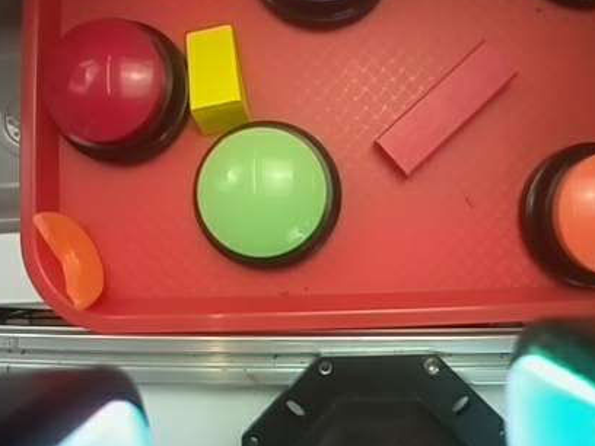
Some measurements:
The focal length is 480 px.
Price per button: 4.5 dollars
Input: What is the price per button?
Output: The price per button is 4.5 dollars.
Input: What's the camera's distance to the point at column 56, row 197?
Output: Roughly 30.3 centimetres.
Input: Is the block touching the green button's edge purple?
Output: No, it's yellow.
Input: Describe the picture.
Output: A red tray holds several round push buttons, a yellow block, a red bar and a curved orange piece, with parts of a gripper at the bottom of the view.
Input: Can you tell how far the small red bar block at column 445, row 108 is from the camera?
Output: Roughly 28.0 centimetres.
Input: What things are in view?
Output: Push buttons, two blocks, an orange curved piece, a red tray, and gripper parts.
